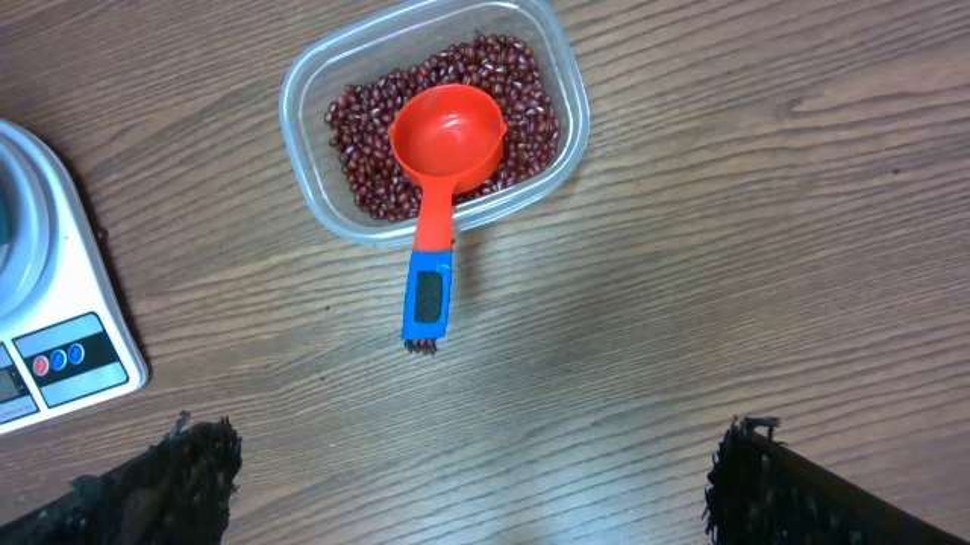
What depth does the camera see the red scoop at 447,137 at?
About 295 mm
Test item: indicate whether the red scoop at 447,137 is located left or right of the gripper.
Left
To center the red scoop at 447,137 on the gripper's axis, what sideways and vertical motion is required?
21 mm to the left, then 21 mm up
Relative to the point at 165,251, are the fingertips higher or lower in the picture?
Lower
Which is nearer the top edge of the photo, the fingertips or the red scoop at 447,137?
The red scoop at 447,137
